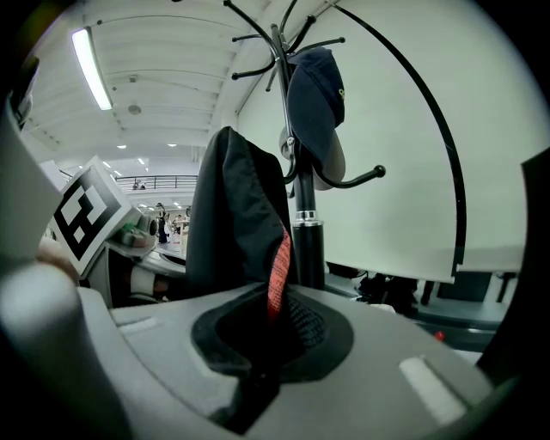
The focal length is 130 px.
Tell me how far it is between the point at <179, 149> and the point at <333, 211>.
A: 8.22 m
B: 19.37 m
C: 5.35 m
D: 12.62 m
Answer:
A
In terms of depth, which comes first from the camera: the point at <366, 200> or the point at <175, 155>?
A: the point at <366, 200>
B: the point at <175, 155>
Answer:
A
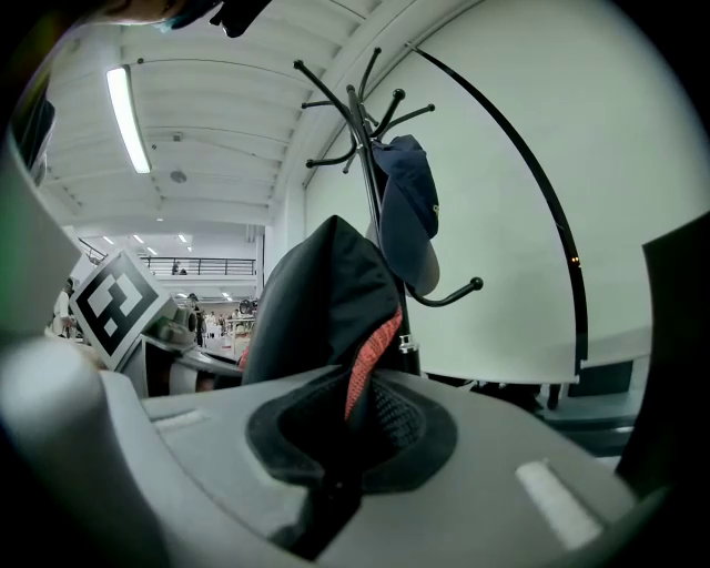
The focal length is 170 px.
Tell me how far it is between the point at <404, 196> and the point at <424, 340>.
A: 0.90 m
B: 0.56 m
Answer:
B
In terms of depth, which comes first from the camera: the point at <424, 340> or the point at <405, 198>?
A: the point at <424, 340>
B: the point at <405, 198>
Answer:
B
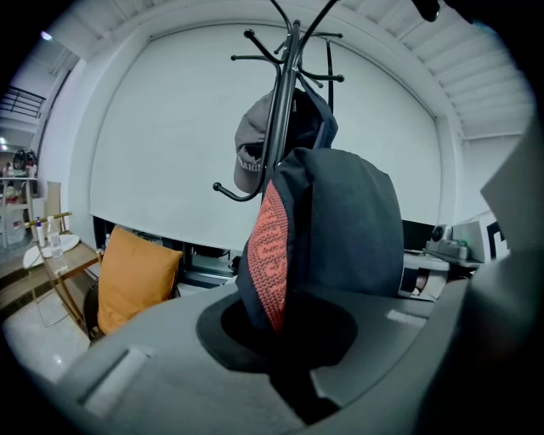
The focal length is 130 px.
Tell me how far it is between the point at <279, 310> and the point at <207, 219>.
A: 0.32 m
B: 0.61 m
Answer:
B
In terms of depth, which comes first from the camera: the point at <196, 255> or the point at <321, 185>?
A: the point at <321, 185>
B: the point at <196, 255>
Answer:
A
